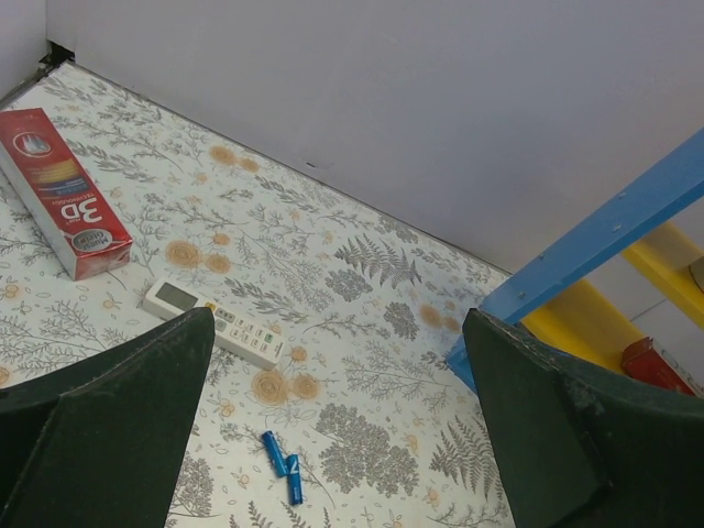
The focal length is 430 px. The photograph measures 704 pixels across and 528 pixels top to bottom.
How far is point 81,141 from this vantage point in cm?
51.9

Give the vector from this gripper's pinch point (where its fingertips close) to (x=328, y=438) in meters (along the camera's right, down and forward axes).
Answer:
(-0.014, 0.158, 0.296)

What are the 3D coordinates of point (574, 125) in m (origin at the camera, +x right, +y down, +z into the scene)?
(0.345, -0.212, 0.637)

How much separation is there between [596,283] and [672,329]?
0.23m

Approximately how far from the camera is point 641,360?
51.8 cm

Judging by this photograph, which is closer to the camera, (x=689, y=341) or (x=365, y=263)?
(x=365, y=263)

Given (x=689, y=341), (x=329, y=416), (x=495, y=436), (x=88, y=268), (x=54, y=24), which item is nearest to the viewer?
(x=495, y=436)

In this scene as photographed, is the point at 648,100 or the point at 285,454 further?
the point at 648,100

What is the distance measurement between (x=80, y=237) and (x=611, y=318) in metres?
0.66

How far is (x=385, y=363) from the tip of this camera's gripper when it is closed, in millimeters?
411

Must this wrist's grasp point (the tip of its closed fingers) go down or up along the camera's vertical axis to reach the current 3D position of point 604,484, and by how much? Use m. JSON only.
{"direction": "down", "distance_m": 0.018}

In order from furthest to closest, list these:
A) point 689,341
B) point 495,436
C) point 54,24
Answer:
1. point 689,341
2. point 54,24
3. point 495,436

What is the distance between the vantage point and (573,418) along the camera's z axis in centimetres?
8.1

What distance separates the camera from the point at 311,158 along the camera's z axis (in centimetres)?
71.2

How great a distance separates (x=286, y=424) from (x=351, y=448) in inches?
2.98

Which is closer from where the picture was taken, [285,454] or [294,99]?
[285,454]

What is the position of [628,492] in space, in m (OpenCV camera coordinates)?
(0.045, 0.035, 0.067)

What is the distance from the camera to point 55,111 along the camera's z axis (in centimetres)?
52.6

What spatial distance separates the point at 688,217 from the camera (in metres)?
0.74

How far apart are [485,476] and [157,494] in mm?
502

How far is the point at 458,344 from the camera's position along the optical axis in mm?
593

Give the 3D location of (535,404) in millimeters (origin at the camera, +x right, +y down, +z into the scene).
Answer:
(43, 31, 96)

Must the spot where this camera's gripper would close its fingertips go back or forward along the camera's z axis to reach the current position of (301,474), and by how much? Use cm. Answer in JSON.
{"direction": "forward", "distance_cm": 26.0}

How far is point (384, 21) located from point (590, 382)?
584 mm

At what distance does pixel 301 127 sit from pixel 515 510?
0.64 metres

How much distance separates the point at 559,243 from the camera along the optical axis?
20.01 inches

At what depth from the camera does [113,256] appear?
422 mm
